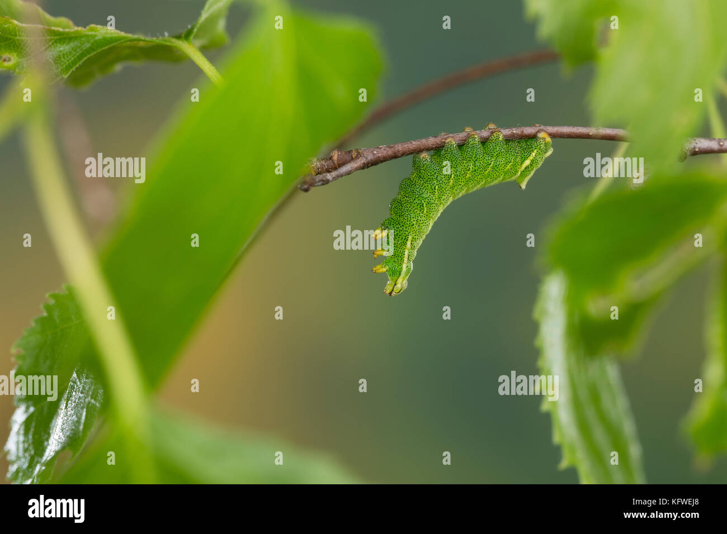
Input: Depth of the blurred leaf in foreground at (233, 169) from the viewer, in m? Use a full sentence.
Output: In camera coordinates, the blurred leaf in foreground at (233, 169) has a depth of 0.132 metres.
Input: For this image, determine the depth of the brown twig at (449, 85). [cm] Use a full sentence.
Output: The camera sees the brown twig at (449, 85) at a depth of 20.2 centimetres.
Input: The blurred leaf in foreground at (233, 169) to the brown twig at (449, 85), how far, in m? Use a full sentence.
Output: Between the blurred leaf in foreground at (233, 169) and the brown twig at (449, 85), the distance is 0.083 metres.
